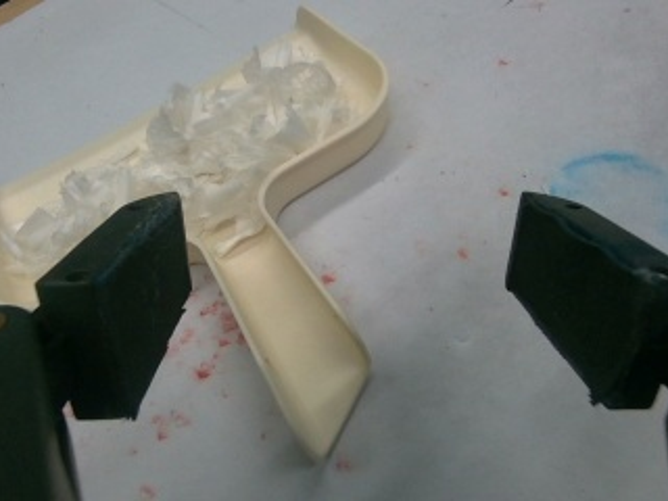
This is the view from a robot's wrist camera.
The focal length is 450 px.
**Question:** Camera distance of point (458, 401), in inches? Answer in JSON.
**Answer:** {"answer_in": 5.0}

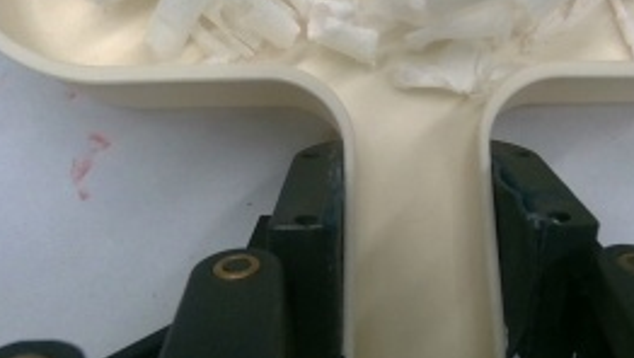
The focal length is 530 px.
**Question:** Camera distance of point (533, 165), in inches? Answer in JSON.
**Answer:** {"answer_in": 3.3}

